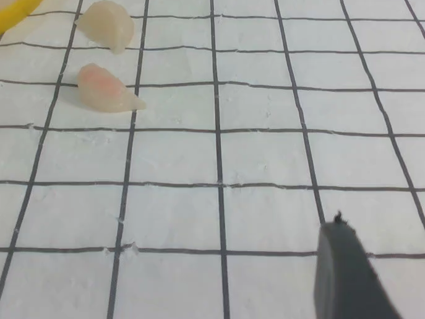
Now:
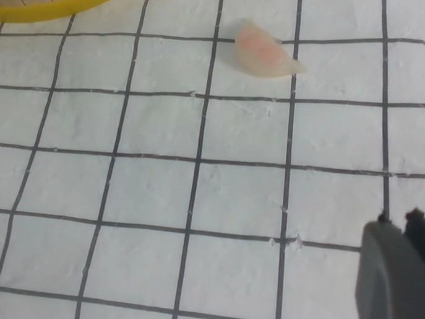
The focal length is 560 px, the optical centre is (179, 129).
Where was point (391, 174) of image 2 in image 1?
[225, 186]
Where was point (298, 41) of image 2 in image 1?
[139, 85]
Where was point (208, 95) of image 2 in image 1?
[47, 128]
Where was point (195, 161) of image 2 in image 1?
[28, 184]
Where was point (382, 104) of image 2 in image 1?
[215, 130]
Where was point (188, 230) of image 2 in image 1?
[12, 248]
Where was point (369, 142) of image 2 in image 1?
[204, 160]
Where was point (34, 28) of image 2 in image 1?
out of view
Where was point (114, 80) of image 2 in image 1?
out of view
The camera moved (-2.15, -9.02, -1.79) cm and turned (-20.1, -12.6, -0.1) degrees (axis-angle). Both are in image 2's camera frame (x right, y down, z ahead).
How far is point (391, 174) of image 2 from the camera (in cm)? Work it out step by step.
Match in image 1: (225, 186)
Lens distortion: small
Without the rotation = (225, 186) rotated by (20.1, 12.6, 0.1) degrees = (358, -16)
Disparity in y = -16 - 174 = -190 px
Pixels from centre = -16 - 129 = -145 px
Depth = (focal length * move down - pixels from centre * move ahead) / disparity = (560 * (-9.02) - (-145) * (-1.79)) / (-190) = (-5051.2 - 259.55) / (-190) = -5310.75 / (-190) = 28.0 cm
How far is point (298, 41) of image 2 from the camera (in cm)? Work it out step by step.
Match in image 1: (139, 85)
Lens distortion: small
Without the rotation = (139, 85) rotated by (20.1, 12.6, 0.1) degrees = (267, -130)
Disparity in y = -130 - 41 = -171 px
Pixels from centre = -130 - 129 = -259 px
Depth = (focal length * move down - pixels from centre * move ahead) / disparity = (560 * (-9.02) - (-259) * (-1.79)) / (-171) = (-5051.2 - 463.61) / (-171) = -5514.81 / (-171) = 32.3 cm
